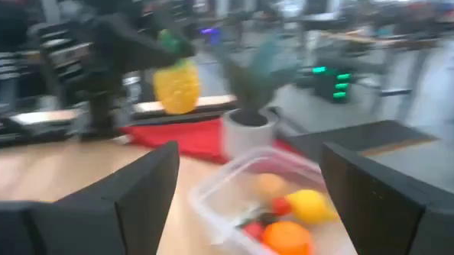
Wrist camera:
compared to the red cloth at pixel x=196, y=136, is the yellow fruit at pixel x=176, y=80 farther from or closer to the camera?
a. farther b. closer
b. closer

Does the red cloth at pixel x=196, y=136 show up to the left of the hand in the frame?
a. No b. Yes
b. Yes

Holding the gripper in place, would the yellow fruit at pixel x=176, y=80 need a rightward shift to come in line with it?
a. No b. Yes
b. Yes

